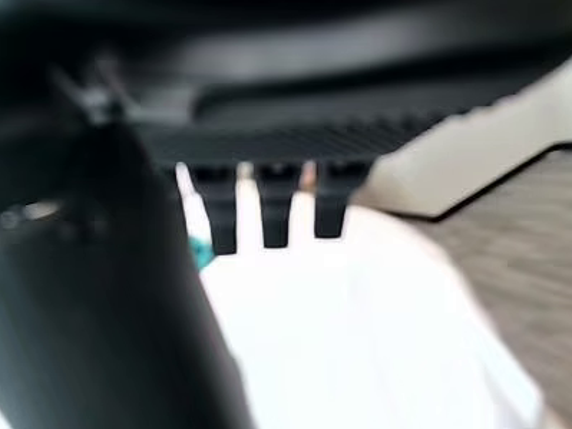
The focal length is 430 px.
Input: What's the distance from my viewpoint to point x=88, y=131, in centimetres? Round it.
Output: Approximately 8 centimetres
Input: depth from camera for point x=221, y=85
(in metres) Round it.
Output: Approximately 0.08 metres
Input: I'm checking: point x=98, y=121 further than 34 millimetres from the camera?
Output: Yes
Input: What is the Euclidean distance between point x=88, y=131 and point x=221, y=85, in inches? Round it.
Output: Approximately 1 inch
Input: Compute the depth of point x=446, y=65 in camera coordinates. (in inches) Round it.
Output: Approximately 3 inches
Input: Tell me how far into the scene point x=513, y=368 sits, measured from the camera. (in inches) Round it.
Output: Approximately 18 inches
